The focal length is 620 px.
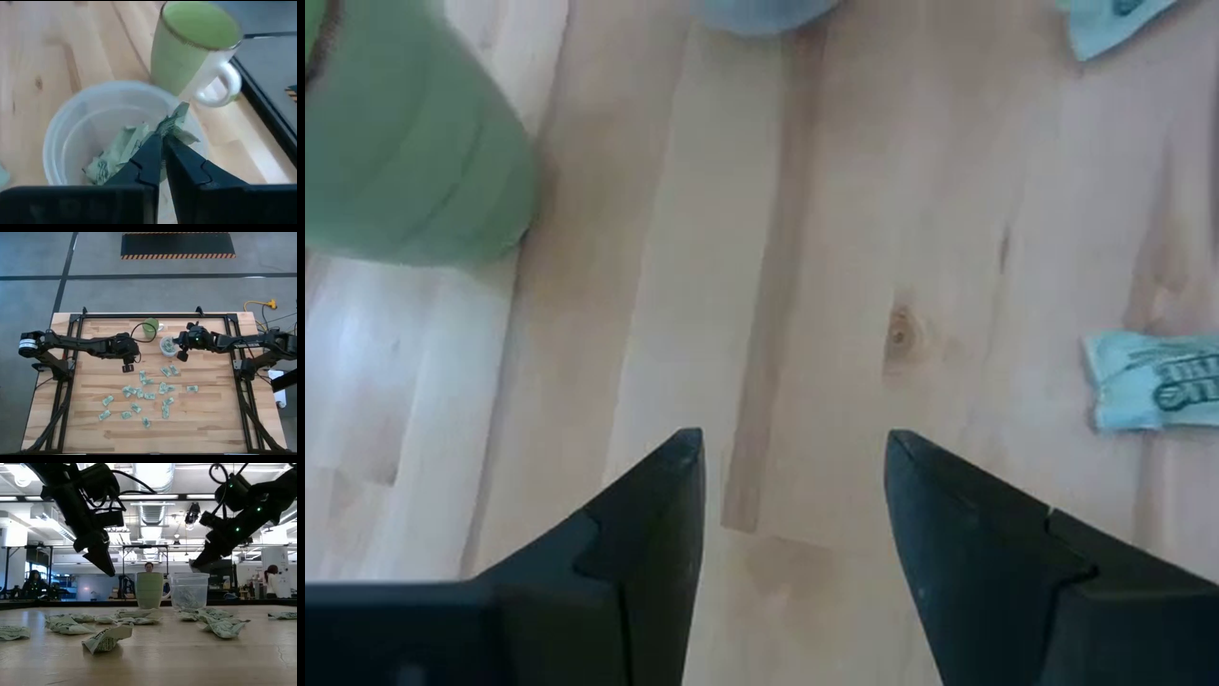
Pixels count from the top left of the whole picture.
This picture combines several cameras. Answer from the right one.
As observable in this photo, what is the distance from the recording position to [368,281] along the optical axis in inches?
9.86

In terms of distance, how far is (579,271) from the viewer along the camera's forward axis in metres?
0.226

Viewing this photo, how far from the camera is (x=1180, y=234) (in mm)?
178

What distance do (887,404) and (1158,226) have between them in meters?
0.093

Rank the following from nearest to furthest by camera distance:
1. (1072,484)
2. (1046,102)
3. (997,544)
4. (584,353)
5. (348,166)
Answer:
(997,544)
(348,166)
(1072,484)
(1046,102)
(584,353)

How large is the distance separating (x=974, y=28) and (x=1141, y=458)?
0.470ft

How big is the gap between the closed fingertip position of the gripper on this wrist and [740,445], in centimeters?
9.1

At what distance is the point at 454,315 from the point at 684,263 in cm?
9.7

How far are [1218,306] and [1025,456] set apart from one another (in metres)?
0.066

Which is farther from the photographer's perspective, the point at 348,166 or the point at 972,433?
the point at 972,433

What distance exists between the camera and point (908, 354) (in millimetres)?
191

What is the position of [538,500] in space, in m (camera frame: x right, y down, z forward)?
(-0.079, 0.055, 0.212)

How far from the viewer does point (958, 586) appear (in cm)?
7.9

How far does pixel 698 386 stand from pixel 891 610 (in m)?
0.090

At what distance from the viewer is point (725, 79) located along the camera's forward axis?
22.6 centimetres

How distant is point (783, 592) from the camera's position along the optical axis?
186 mm

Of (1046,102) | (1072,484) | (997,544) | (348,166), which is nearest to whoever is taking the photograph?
(997,544)

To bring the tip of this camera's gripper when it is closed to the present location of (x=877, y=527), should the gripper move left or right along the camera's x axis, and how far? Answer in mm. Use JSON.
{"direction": "right", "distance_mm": 28}

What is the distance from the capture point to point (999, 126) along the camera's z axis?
0.647 feet

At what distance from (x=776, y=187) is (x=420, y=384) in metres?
0.156

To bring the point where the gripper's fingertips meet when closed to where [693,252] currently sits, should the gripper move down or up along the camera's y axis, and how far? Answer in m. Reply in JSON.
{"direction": "up", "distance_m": 0.052}

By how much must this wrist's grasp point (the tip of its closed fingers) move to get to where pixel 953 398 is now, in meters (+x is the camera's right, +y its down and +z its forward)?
(0.050, -0.004, 0.076)

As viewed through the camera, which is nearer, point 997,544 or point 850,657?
point 997,544

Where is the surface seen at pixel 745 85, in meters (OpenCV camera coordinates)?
(-0.006, -0.093, 0.223)

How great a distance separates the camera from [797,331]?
0.659ft

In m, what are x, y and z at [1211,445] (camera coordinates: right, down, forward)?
(0.120, 0.027, 0.166)
